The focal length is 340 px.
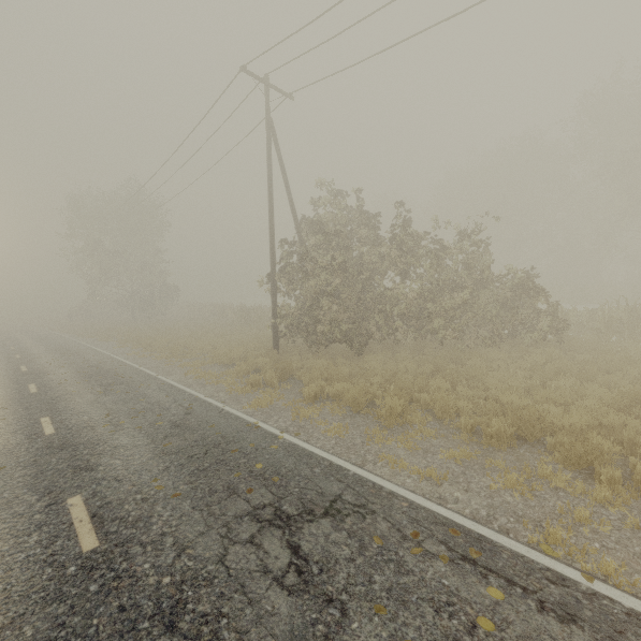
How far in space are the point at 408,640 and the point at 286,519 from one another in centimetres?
202

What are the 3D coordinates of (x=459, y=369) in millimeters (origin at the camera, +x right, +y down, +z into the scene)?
(4524, 1619, 11347)

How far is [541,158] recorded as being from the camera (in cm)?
3478

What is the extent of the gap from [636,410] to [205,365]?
1393 centimetres

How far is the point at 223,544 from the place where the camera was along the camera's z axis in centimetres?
415

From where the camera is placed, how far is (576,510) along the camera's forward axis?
4797 millimetres

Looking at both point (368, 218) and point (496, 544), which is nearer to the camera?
point (496, 544)

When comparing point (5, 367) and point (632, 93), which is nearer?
point (5, 367)

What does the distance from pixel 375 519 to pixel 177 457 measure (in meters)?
3.85

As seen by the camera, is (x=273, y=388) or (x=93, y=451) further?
(x=273, y=388)

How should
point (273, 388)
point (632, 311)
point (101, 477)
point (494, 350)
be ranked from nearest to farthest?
point (101, 477) → point (273, 388) → point (494, 350) → point (632, 311)

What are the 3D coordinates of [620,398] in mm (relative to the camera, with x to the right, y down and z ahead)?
(6356, 1667, 7439)

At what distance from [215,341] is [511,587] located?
17653mm

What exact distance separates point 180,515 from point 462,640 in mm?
3593

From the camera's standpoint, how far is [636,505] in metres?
4.84

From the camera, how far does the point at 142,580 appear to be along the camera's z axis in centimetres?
369

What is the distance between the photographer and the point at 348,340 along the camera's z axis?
13.7 meters

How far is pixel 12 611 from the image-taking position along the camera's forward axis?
11.2ft

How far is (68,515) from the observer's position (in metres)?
4.84

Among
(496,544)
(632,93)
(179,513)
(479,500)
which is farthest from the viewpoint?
(632,93)

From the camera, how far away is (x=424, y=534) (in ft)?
13.9

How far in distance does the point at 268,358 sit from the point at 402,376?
5.88 m
